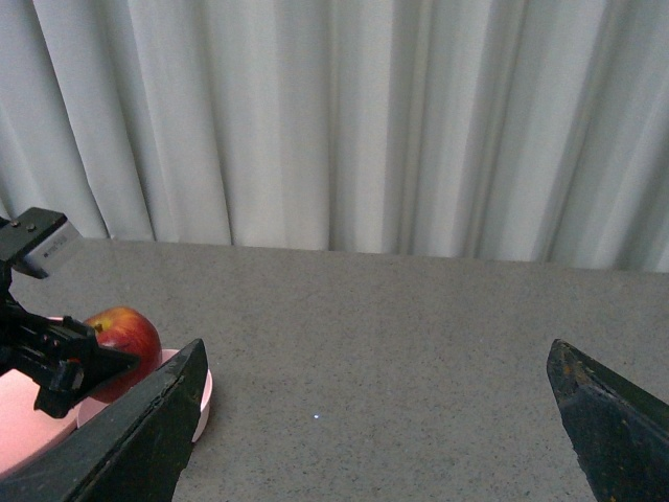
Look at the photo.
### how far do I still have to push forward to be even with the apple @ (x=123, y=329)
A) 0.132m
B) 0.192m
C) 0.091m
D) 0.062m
B) 0.192m

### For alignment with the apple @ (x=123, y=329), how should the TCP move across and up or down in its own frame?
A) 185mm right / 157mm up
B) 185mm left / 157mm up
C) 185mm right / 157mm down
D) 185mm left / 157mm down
D) 185mm left / 157mm down

